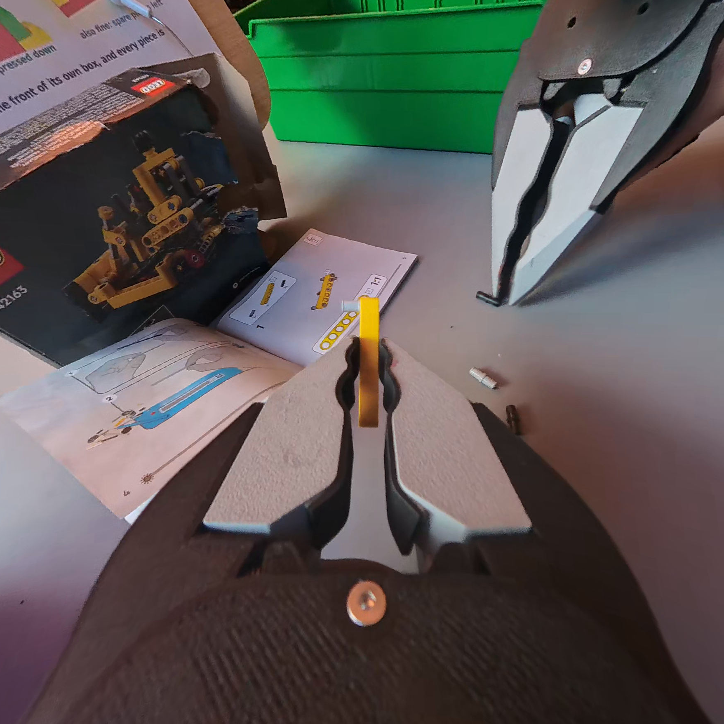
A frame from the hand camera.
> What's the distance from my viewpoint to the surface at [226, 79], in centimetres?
20.3 centimetres.
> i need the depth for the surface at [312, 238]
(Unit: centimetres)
28.4 centimetres.
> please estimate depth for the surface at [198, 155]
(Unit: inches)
7.3 inches.
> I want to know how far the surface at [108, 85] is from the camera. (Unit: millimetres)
170 millimetres.
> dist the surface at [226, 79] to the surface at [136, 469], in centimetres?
22.0 centimetres.
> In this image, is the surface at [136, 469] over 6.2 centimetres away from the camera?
Yes.
